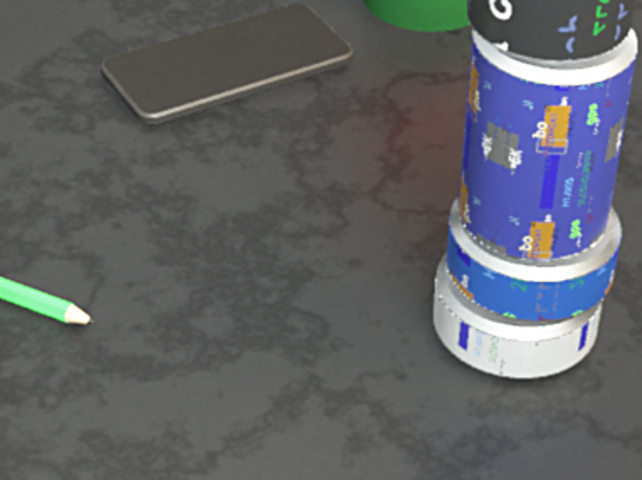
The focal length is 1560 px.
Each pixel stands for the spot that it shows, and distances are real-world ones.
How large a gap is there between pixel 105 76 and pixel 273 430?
0.31 metres

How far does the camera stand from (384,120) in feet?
3.10

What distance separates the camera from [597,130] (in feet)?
2.27

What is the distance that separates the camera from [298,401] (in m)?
0.77

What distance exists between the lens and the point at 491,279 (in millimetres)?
746

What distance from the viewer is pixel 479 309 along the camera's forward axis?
2.513 ft

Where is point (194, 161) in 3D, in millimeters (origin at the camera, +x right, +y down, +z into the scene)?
(-74, -46, 910)

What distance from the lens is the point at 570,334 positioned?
0.76 metres

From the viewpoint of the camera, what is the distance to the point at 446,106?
95.6 cm

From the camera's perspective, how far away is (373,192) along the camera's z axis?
2.923 feet

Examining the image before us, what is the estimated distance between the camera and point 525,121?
68.5 centimetres

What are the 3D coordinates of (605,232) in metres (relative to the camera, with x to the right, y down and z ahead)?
(0.139, -0.004, 0.757)

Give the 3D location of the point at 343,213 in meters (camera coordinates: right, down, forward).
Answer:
(0.013, -0.015, 0.876)
